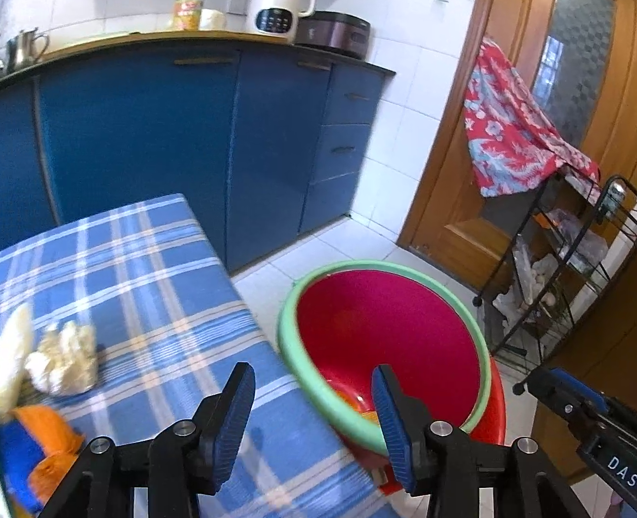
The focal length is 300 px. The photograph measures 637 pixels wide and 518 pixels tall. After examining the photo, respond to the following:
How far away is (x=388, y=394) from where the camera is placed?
92 mm

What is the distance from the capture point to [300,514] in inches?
5.04

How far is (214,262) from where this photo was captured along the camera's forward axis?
0.958 feet

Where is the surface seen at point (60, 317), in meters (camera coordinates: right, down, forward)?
(-0.236, 0.045, 0.194)

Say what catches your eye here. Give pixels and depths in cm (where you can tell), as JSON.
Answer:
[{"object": "orange-and-blue wrapper", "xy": [39, 451]}, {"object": "pale wrapper", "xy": [10, 358]}, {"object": "wooden door", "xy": [630, 94]}, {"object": "blue plaid tablecloth", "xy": [153, 300], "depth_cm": 23.5}, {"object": "crumpled whitish wad", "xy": [64, 358], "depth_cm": 13.3}]

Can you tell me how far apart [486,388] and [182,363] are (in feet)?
0.974

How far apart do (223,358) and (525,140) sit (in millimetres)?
1142

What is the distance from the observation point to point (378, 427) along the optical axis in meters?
0.193

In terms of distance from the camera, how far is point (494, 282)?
1152mm

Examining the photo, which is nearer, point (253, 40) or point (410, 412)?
point (410, 412)

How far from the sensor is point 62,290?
0.710 feet

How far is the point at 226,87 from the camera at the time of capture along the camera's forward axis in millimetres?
613

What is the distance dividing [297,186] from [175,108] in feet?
1.901

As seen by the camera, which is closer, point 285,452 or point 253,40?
point 285,452

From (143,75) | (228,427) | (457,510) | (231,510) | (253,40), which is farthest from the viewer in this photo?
(253,40)

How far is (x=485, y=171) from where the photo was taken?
3.008ft

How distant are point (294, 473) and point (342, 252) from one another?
3.821ft

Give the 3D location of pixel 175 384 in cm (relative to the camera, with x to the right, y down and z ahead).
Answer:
(-10.2, 8.7, 18.2)
